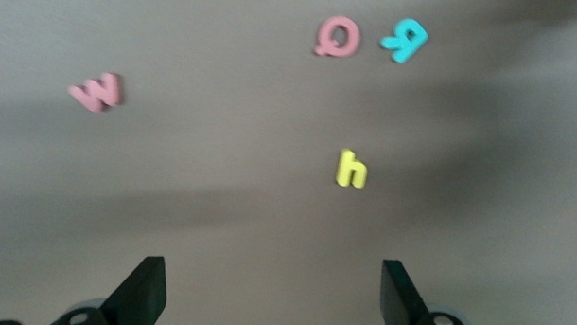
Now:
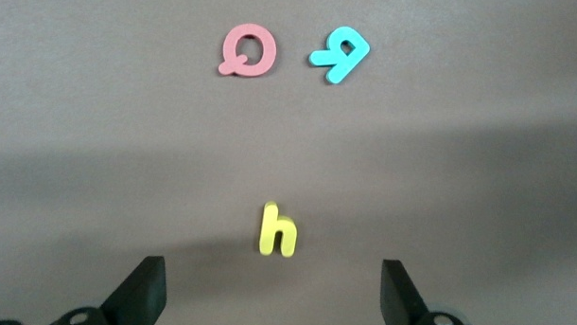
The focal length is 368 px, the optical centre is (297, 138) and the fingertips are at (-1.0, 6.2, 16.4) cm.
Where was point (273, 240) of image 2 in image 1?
[348, 176]
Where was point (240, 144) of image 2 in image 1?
[327, 105]
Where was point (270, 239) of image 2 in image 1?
[345, 174]
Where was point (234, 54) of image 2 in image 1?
[327, 39]
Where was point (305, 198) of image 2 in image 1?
[374, 144]
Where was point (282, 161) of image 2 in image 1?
[357, 118]
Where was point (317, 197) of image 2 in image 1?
[382, 145]
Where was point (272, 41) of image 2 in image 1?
[356, 29]
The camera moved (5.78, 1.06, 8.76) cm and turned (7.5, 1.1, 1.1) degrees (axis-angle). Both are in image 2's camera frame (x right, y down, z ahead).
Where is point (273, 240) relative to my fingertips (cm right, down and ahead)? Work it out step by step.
Same point in image 1: (348, 176)
Lens distortion: small
Corrected for the turn = (348, 176) rotated by (-7.5, -1.1, -1.1) degrees = (343, 225)
Disparity in x = 343 - 273 = 70 px
Pixels from centre = 343 - 297 = 46 px
Depth = (focal length · move right - pixels from centre · move ahead) / disparity = (368 · 5.78 - 46 · 8.76) / 70 = (2127.04 - 402.96) / 70 = 1724.08 / 70 = 24.6 cm
Right of the camera = (x - centre x) · depth / focal length = (273 - 297) · 24.6 / 368 = -1.6 cm
Down from the camera = (y - centre y) · depth / focal length = (240 - 138) · 24.6 / 368 = 6.8 cm
From the fingertips = (right, down, depth) - fingertips = (-1.6, 6.8, 24.6) - (-1.0, 6.2, 16.4) = (-0.6, 0.6, 8.2) cm
Would the fingertips close on that exact spot? no
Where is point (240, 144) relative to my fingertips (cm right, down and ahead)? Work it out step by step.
Same point in image 1: (327, 105)
Lens distortion: small
Corrected for the turn = (327, 105) rotated by (-7.5, -1.1, -1.1) degrees = (320, 153)
Disparity in x = 320 - 240 = 80 px
Pixels from centre = 320 - 297 = 23 px
Depth = (focal length · move right - pixels from centre · move ahead) / disparity = (368 · 5.78 - 23 · 8.76) / 80 = (2127.04 - 201.48) / 80 = 1925.56 / 80 = 24.1 cm
Right of the camera = (x - centre x) · depth / focal length = (240 - 297) · 24.1 / 368 = -3.7 cm
Down from the camera = (y - centre y) · depth / focal length = (144 - 138) · 24.1 / 368 = 0.4 cm
From the fingertips = (right, down, depth) - fingertips = (-3.7, 0.4, 24.1) - (-1.0, 6.2, 16.4) = (-2.7, -5.8, 7.7) cm
Would the fingertips close on that exact spot? no
